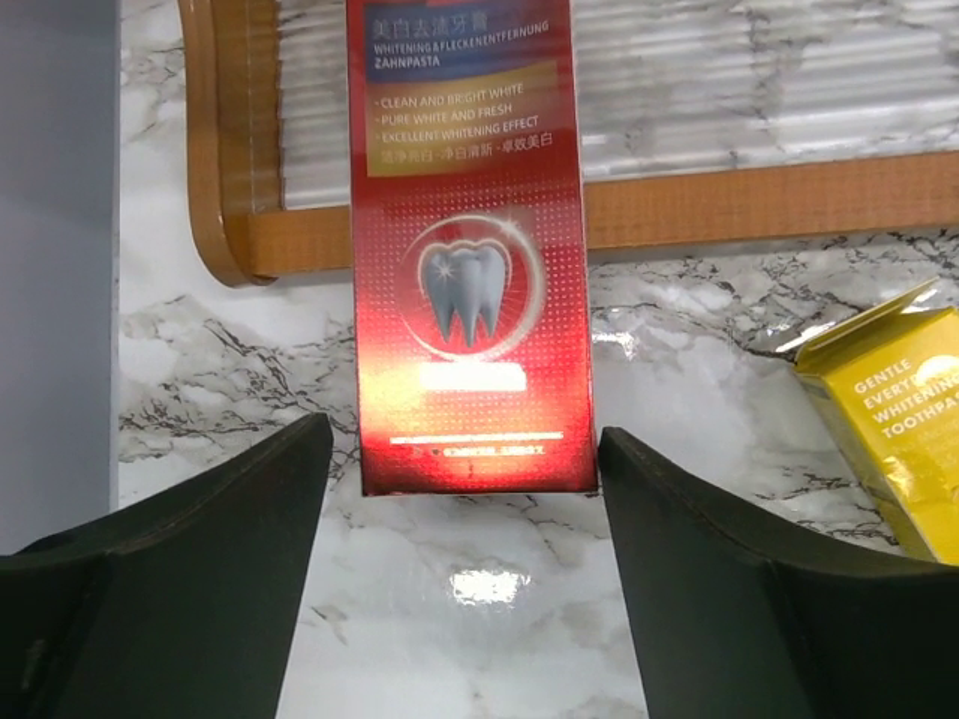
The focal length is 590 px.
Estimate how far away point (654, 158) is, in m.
0.191
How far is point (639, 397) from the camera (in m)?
0.193
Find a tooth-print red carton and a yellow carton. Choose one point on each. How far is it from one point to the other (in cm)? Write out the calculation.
Tooth-print red carton: pixel (465, 135), depth ~ 13.8 cm
Yellow carton: pixel (880, 375), depth ~ 15.0 cm
Offset across the image ~ 12.1 cm
Depth offset = 15.0 - 13.8 = 1.2 cm
Straight-line distance = sqrt(offset across the image**2 + depth offset**2) = sqrt(12.1**2 + 1.2**2) = 12.2 cm
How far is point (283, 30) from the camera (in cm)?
21.1
